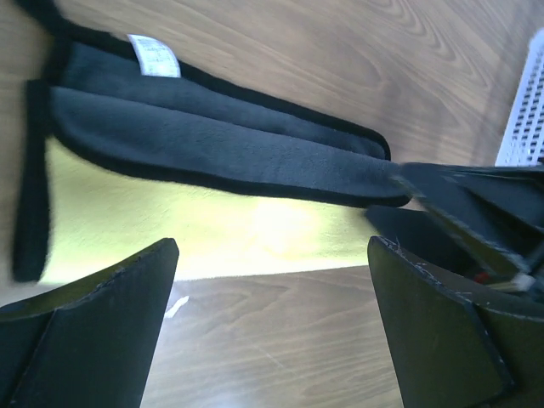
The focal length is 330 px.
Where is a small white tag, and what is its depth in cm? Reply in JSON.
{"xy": [157, 59], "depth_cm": 19.2}
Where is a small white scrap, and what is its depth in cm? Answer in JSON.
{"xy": [182, 301], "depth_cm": 22.8}
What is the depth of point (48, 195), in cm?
17.4
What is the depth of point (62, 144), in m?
0.175
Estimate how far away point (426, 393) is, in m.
0.094
